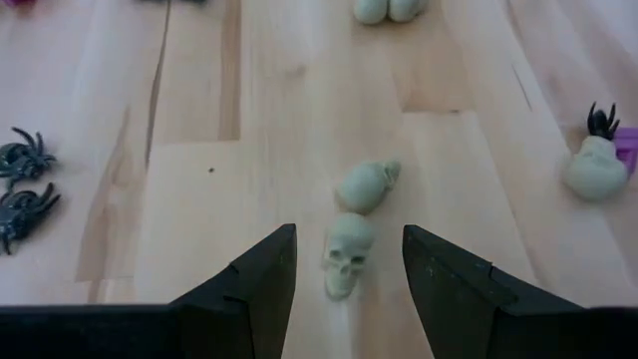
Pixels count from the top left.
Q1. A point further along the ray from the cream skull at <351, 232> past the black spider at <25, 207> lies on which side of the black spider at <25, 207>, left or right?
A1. Left.

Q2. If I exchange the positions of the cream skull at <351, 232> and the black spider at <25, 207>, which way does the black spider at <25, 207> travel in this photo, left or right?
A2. Right.

